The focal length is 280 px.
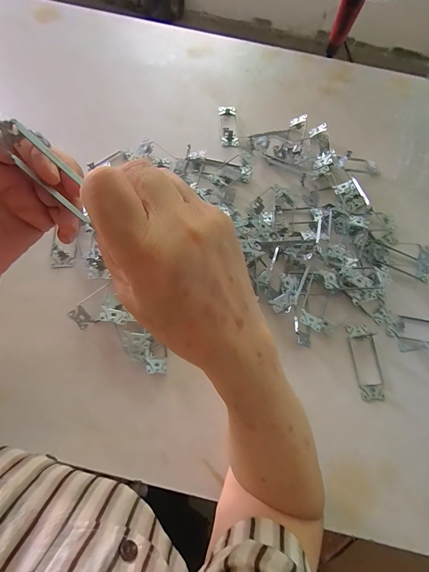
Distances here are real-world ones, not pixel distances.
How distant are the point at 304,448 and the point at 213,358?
0.135 m

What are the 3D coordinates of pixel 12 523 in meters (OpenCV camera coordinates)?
(-0.149, 0.176, 0.209)

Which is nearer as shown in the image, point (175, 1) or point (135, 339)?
point (135, 339)

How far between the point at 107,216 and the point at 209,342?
90mm

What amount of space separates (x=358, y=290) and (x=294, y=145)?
289 millimetres

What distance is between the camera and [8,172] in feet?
0.718

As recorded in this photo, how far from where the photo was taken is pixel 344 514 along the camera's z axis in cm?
33.6

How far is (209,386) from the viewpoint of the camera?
0.383 meters

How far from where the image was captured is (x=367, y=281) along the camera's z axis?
0.427m

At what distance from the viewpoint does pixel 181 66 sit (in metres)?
0.626

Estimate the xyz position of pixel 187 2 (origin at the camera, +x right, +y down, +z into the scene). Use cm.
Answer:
(-16.5, -171.6, 171.5)

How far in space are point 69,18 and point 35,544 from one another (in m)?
1.002

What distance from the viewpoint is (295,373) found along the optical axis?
404mm

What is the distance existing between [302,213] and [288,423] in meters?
0.370

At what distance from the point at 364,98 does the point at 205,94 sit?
0.338 metres

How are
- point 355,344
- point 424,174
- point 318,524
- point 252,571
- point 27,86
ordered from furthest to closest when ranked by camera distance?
point 27,86, point 424,174, point 355,344, point 318,524, point 252,571

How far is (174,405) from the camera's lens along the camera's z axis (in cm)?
37.6

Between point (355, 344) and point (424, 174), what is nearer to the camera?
point (355, 344)

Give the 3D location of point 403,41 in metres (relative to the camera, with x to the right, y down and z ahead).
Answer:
(1.060, -1.374, 1.594)

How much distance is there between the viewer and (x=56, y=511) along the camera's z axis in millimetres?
231

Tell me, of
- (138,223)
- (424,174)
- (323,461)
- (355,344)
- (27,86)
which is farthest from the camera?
(27,86)

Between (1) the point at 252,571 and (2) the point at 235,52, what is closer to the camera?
(1) the point at 252,571

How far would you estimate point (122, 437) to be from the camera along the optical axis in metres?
0.357
